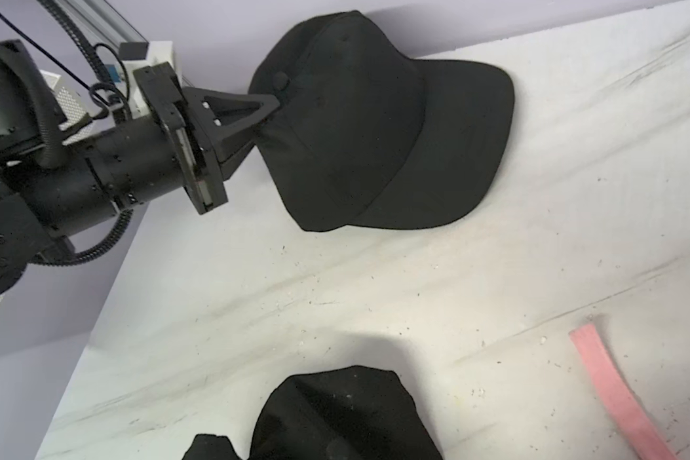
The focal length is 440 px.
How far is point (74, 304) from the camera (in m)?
0.616
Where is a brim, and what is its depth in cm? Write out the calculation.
Position in the image: (444, 177)
Opposite edges: (410, 229), (477, 63)
Span in pixels = sqrt((477 - 410)^2 + (229 - 63)^2) = 179 px
Actual span ≈ 16.4 cm
Distance from the camera = focal length * actual span / span in pixels = 440 * 16.4 / 179 = 40.3 cm
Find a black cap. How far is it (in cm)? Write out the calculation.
Position in the image: (383, 139)
Opposite edges: (265, 123), (512, 117)
Span in pixels = sqrt((512 - 265)^2 + (123 - 117)^2) = 247 px
Actual span ≈ 21.7 cm
Distance from the camera = focal length * actual span / span in pixels = 440 * 21.7 / 247 = 38.7 cm
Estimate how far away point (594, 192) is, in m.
0.334
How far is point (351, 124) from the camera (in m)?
0.384
